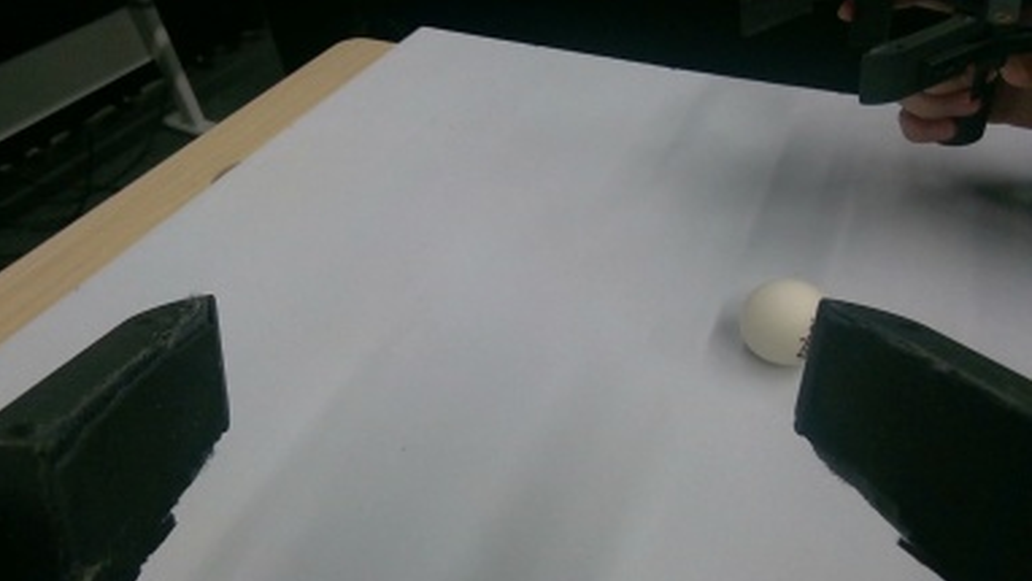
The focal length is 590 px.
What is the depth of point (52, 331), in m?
0.34
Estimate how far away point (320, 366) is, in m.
0.31
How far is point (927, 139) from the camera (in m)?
0.32
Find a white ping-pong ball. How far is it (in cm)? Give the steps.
Location: (779, 309)
Endpoints: (766, 358), (786, 280)
Size in the image = sqrt((786 - 766)^2 + (358 - 280)^2) = 81 px
Physical size: about 3.7 cm
Depth = focal length * physical size / size in the image = 590 * 3.7 / 81 = 27.0 cm
